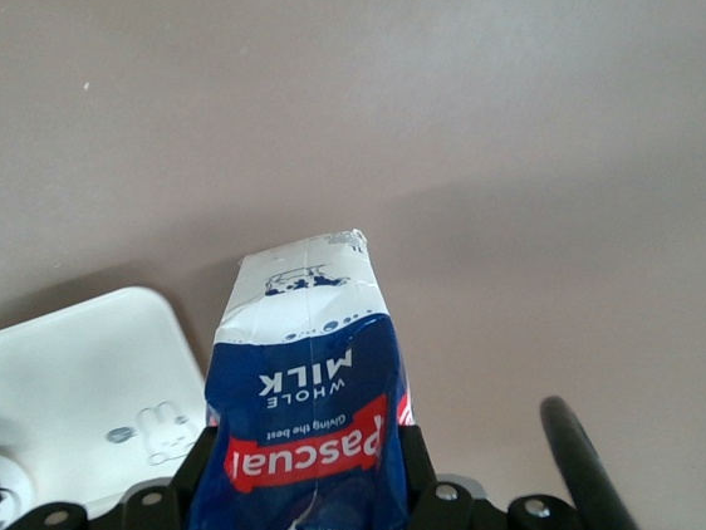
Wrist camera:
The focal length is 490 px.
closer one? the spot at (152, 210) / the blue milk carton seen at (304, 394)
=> The blue milk carton seen at (304, 394).
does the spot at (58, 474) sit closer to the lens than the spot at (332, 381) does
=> Nope.
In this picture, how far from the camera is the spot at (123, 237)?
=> 428 mm.
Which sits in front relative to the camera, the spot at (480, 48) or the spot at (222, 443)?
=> The spot at (222, 443).
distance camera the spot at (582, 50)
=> 411 mm.
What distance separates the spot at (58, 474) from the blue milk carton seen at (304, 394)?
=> 469 mm.
